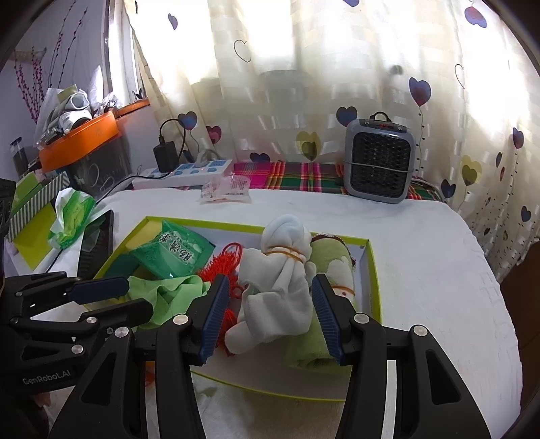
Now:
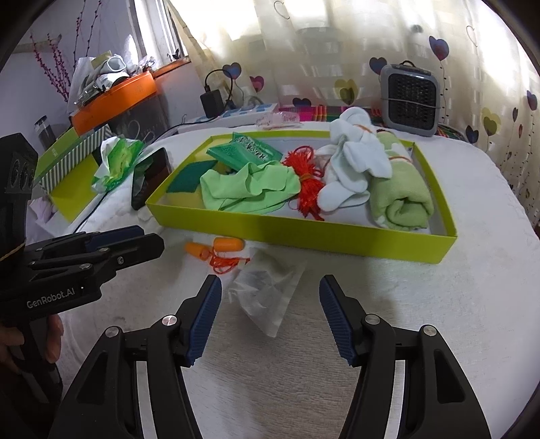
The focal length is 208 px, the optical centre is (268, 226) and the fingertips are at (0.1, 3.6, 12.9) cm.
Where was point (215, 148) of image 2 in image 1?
[136, 250]
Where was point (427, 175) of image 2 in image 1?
[372, 291]
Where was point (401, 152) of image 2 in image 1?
[340, 276]
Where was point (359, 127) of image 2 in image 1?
[282, 251]
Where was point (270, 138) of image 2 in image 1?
[201, 229]
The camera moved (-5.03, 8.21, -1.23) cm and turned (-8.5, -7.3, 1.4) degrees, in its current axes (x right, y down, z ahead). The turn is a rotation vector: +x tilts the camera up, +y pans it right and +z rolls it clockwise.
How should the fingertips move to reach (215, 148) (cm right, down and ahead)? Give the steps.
Same point in image 1: (136, 250)
Lens distortion: too large to triangulate
Depth ≈ 20.3 cm
Right of the camera ≈ -5.6 cm
Down from the camera ≈ -8.3 cm
From the fingertips = (right, down, depth) - fingertips = (-5.6, -8.3, 20.3) - (0.1, 3.6, 12.9) = (-5.7, -11.9, 7.4) cm
If I closed now, would that point be between the fingertips? no
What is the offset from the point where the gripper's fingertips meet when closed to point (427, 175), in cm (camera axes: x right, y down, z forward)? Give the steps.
Same point in image 1: (372, 291)
Lens distortion: too large to triangulate
Depth ≈ 15.6 cm
Right of the camera ≈ 15.6 cm
Down from the camera ≈ -5.0 cm
From the fingertips = (right, down, depth) - fingertips = (15.6, -5.0, 15.6) - (0.1, 3.6, 12.9) = (15.5, -8.6, 2.7) cm
If I closed now, would that point be between the fingertips? no
